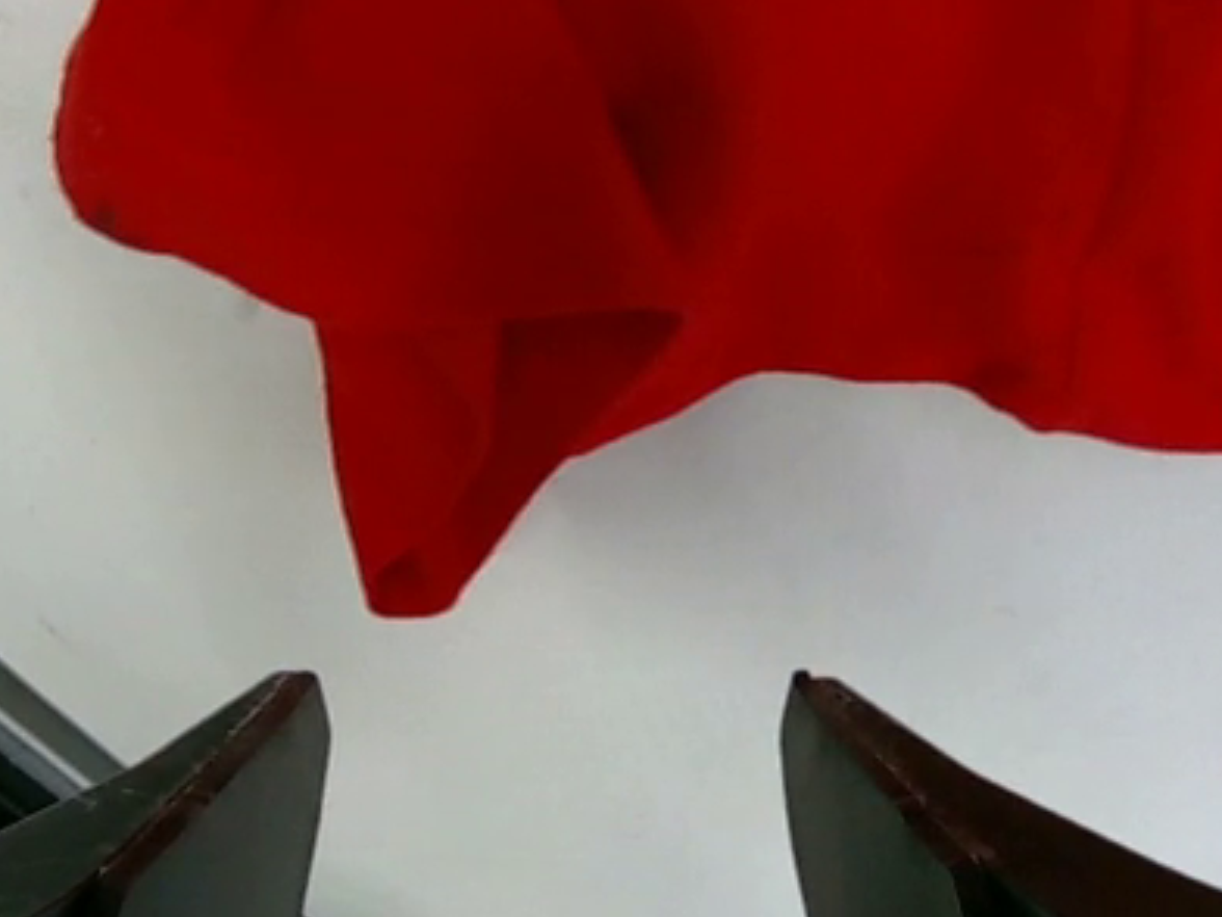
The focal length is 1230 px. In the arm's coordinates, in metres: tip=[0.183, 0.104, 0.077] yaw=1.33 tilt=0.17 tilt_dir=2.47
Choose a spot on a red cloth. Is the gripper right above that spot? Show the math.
Red cloth: at (1114, 107)
Spot straight below the gripper: (530, 481)
Offset right in the image: about 0.089 m
Offset up in the image: about 0.041 m
Image right, in the arm's axes = (cos(yaw), sin(yaw)) = (cos(1.33), sin(1.33)) = (0.238, 0.971)
Image up, in the arm's axes = (-sin(yaw), cos(yaw)) = (-0.971, 0.238)
Move = offset right * image right + offset up * image up = 0.089 * (0.238, 0.971) + 0.041 * (-0.971, 0.238) = (-0.019, 0.096) m
Goal = tip + move = (0.183, 0.104) + (-0.019, 0.096) = (0.164, 0.200) m
Distance to move = sqrt((-0.019)^2 + 0.096^2) = 0.098 m
Lined up (within 0.02 m)? 0.098 >= 0.02, so no
